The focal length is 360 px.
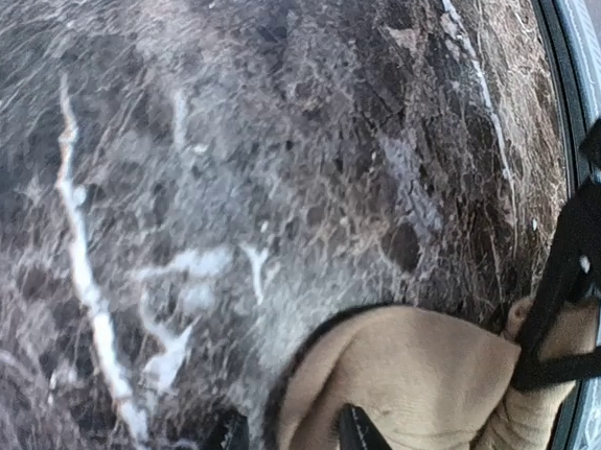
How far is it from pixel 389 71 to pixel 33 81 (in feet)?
0.393

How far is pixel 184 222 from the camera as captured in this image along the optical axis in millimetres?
93

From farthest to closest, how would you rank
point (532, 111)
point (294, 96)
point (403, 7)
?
point (532, 111) → point (403, 7) → point (294, 96)

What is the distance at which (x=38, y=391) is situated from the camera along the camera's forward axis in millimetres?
72

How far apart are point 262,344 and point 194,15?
103 millimetres

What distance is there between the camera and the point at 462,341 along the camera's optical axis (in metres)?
0.119

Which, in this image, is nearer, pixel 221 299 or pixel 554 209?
pixel 221 299

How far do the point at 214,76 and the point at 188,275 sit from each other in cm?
5.8

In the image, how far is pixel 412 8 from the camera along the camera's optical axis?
13.3cm

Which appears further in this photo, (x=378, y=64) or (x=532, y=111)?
(x=532, y=111)

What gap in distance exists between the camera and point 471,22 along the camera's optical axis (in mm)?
149

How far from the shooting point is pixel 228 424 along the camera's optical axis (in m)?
0.080

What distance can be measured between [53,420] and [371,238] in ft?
0.368

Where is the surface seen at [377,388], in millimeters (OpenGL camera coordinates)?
(25, -51, -103)

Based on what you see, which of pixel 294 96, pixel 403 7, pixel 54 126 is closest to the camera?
pixel 54 126

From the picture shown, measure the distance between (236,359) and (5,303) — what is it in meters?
0.068

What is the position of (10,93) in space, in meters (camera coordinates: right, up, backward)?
(-0.083, 0.039, -0.075)

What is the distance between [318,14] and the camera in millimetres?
114

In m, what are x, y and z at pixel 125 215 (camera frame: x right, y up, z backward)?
(-0.046, 0.003, -0.087)

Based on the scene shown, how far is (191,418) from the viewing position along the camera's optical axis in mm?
88

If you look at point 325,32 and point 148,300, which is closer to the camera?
point 148,300

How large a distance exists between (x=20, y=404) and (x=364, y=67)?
0.155 meters

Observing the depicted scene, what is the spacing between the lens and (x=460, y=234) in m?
0.130
